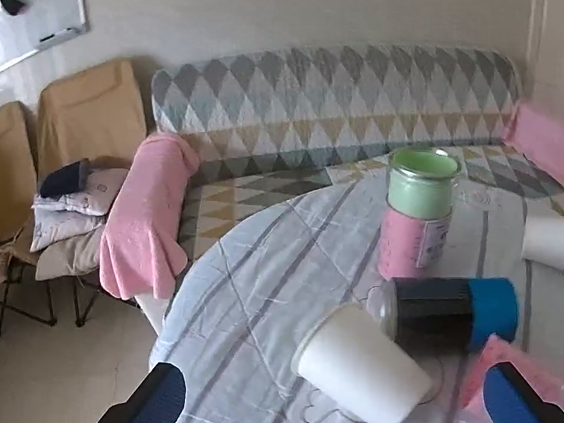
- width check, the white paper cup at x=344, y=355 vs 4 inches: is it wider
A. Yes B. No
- B
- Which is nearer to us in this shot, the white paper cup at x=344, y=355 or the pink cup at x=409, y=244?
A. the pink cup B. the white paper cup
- B
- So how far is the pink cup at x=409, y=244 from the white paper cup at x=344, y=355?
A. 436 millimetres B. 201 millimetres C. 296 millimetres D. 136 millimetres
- D
